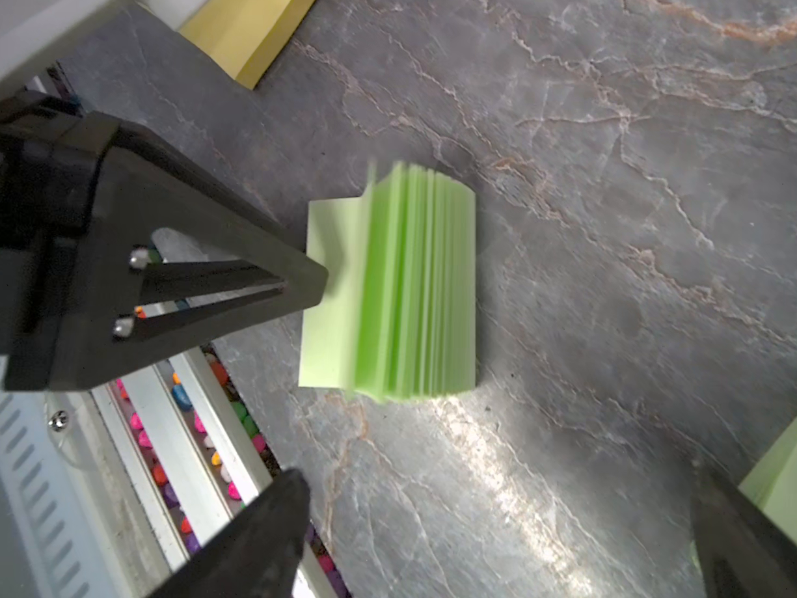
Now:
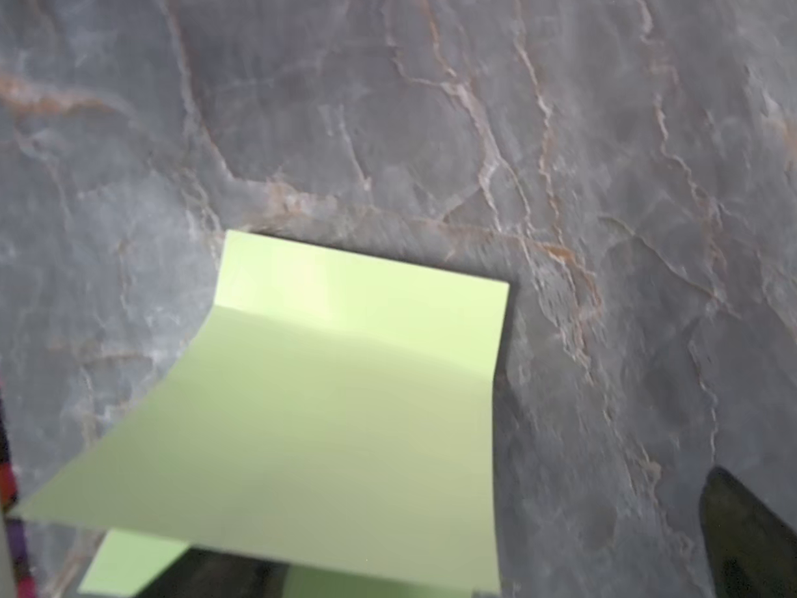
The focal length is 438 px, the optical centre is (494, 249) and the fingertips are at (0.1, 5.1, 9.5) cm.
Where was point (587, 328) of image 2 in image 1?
[546, 194]
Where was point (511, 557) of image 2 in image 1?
[574, 371]
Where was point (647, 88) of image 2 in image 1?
[503, 34]
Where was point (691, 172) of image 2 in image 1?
[559, 57]
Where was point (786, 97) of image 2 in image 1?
out of view
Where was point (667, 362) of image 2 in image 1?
[613, 179]
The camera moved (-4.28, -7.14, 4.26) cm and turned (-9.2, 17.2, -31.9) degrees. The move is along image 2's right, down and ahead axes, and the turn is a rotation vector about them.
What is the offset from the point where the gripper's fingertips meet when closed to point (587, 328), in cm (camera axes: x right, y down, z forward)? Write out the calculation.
Same point in image 1: (546, 194)
Lens distortion: small
Without the rotation = (546, 194) rotated by (9.2, -17.2, 31.9) degrees = (461, 125)
Parallax in y = 125 - 328 = -203 px
Pixels from centre = 125 - 249 = -124 px
Depth = (focal length × move down - pixels from centre × move ahead) / parallax = (438 × (-7.14) - (-124) × 4.26) / (-203) = (-3127.32 - (-528.24)) / (-203) = -2599.08 / (-203) = 12.8 cm
Right of the camera = (x - centre x) × depth / focal length = (587 - 494) × 12.8 / 438 = 2.7 cm
Down from the camera = (y - centre y) × depth / focal length = (328 - 249) × 12.8 / 438 = 2.3 cm
From the fingertips = (right, down, depth) - fingertips = (2.7, 2.3, 12.8) - (0.1, 5.1, 9.5) = (2.6, -2.8, 3.3) cm
Would the fingertips close on that exact spot? no
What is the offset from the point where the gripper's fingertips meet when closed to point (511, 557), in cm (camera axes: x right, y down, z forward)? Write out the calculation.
Same point in image 1: (574, 371)
Lens distortion: small
Without the rotation = (574, 371) rotated by (9.2, -17.2, 31.9) degrees = (391, 289)
Parallax in y = 289 - 557 = -268 px
Pixels from centre = 289 - 249 = 40 px
Depth = (focal length × move down - pixels from centre × move ahead) / parallax = (438 × (-7.14) - 40 × 4.26) / (-268) = (-3127.32 - 170.4) / (-268) = -3297.72 / (-268) = 12.3 cm
Right of the camera ≈ 0.4 cm
Down from the camera ≈ 8.1 cm
From the fingertips = (right, down, depth) - fingertips = (0.4, 8.1, 12.3) - (0.1, 5.1, 9.5) = (0.3, 3.0, 2.8) cm
Would the fingertips close on that exact spot? no
